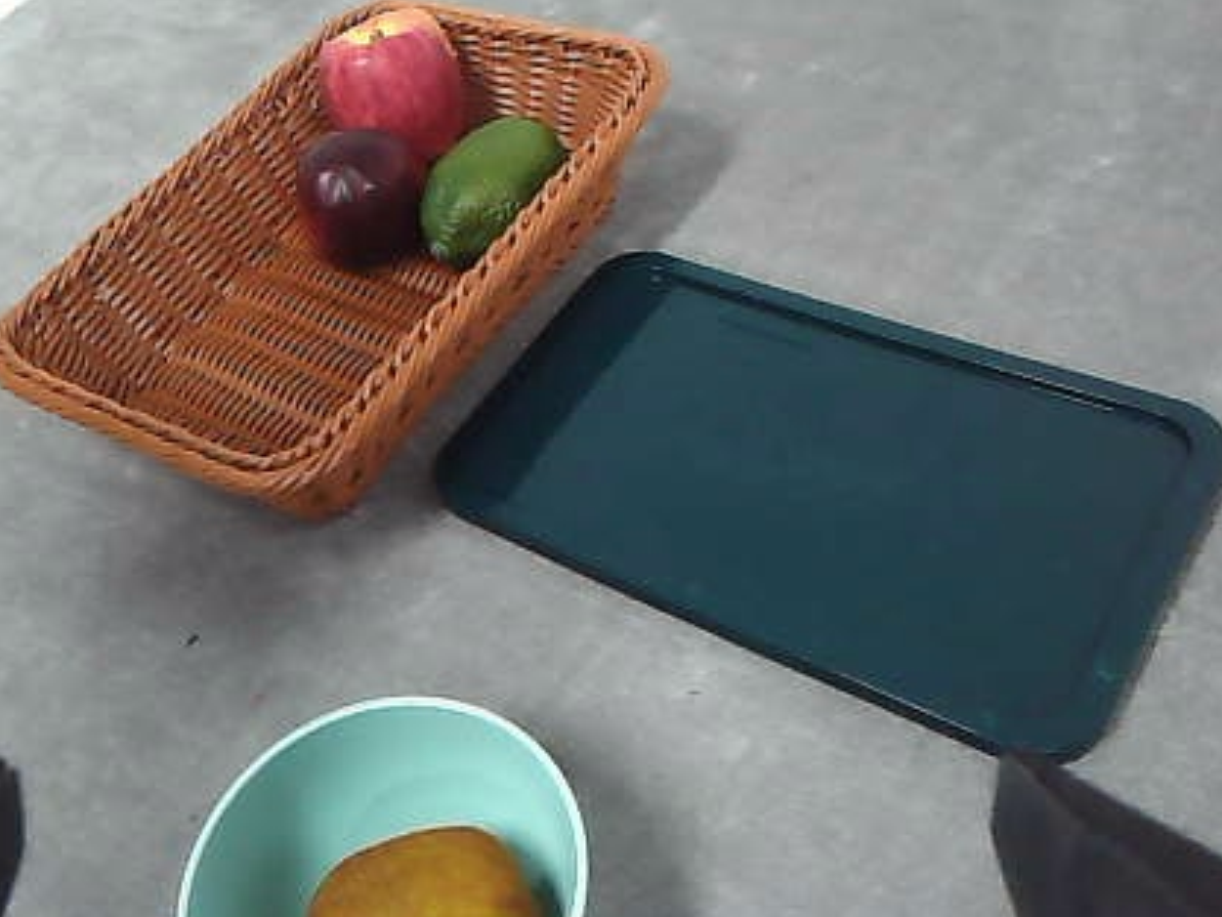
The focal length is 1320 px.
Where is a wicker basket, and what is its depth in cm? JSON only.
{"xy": [186, 335], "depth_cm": 62.2}
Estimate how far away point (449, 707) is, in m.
0.41
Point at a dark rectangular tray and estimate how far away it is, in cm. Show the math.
Location: (930, 520)
Edge pixels: (537, 341), (1159, 608)
Apparent span = sqrt((1159 - 537)^2 + (608 - 341)^2) = 677 px
True span: about 26.6 cm
Depth = focal length * true span / apparent span = 1320 * 26.6 / 677 = 51.9 cm
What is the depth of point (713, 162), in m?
0.64
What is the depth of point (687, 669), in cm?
46.5
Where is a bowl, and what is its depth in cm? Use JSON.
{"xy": [382, 769], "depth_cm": 42.7}
